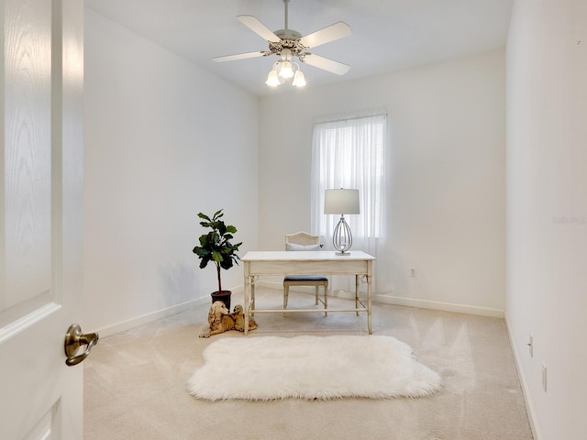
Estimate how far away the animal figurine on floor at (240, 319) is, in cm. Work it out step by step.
Edges: (234, 307), (256, 329)
Actual size ≈ 30.4 cm
Apparent size = √((256 - 234)² + (329 - 307)²) = 31 px
Focal length ≈ 350 px
Depth = focal length · actual size / apparent size = 350 · 30.4 / 31 = 343.2 cm
